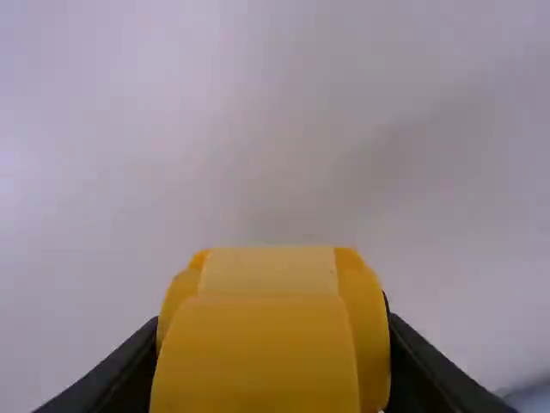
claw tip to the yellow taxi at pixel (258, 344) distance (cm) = 4
